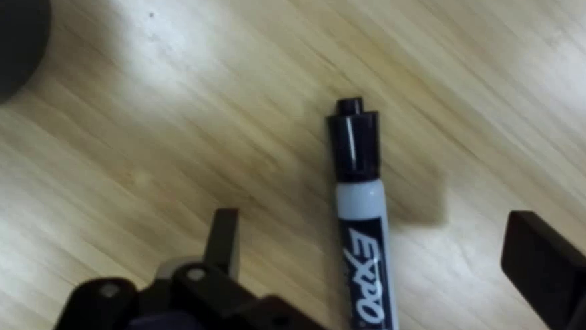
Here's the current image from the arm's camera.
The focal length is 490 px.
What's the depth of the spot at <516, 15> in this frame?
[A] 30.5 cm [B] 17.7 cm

B

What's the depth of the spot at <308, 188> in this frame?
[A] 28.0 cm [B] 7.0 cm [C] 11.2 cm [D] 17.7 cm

D

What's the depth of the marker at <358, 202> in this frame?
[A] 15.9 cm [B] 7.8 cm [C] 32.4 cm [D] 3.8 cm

A

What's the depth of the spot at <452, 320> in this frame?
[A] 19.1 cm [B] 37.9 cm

A

